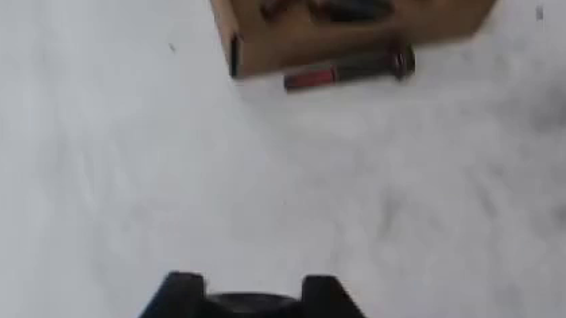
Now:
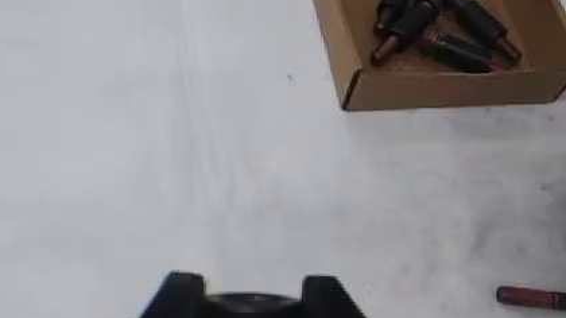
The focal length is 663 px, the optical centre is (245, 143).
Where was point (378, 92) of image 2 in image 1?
[265, 56]
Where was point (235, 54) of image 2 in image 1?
[102, 23]
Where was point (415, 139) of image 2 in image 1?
[315, 103]
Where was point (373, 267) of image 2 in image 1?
[269, 265]
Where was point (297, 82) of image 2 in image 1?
[176, 50]
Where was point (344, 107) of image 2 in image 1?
[233, 74]
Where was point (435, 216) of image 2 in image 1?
[339, 194]
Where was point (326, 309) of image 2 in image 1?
on the gripper
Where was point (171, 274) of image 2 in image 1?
on the gripper
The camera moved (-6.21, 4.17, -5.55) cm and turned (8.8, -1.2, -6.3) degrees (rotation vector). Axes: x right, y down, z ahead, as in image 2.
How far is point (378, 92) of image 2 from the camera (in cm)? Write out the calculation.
In image 1: (265, 56)
Lens distortion: small
Corrected for the turn = (265, 56) rotated by (-8.8, 1.2, 6.3) degrees = (282, 162)
Shift in x = 282 - 378 = -96 px
Pixels from centre = 282 - 245 = 37 px
Depth = (focal length · move right - pixels from centre · move ahead) / shift = (663 · (-6.21) - 37 · (-5.55)) / (-96) = (-4117.23 - (-205.35)) / (-96) = -3911.88 / (-96) = 40.7 cm
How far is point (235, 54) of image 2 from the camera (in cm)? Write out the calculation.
In image 1: (102, 23)
Lens distortion: small
Corrected for the turn = (102, 23) rotated by (-8.8, 1.2, 6.3) degrees = (127, 112)
Shift in x = 127 - 235 = -108 px
Pixels from centre = 127 - 245 = -118 px
Depth = (focal length · move right - pixels from centre · move ahead) / shift = (663 · (-6.21) - (-118) · (-5.55)) / (-108) = (-4117.23 - 654.9) / (-108) = -4772.13 / (-108) = 44.2 cm
